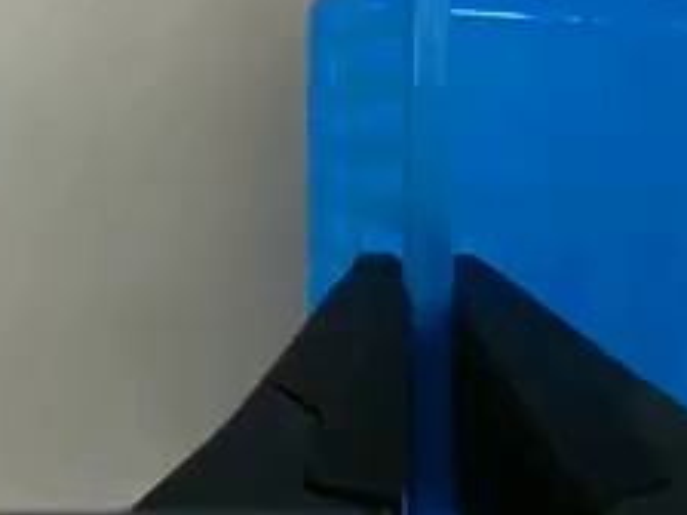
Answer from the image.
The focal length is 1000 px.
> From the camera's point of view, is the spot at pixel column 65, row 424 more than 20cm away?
No.
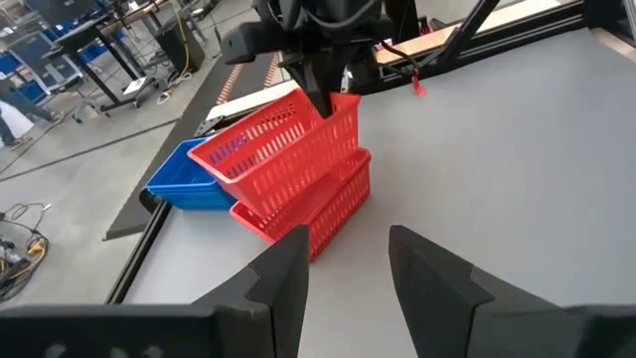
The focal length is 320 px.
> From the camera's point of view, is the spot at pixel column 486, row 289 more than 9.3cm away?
No.
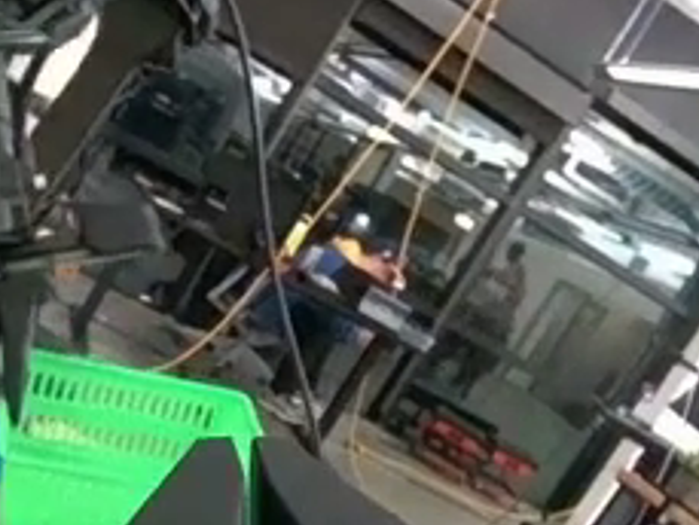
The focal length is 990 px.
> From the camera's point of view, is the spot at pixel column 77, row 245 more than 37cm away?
Yes.
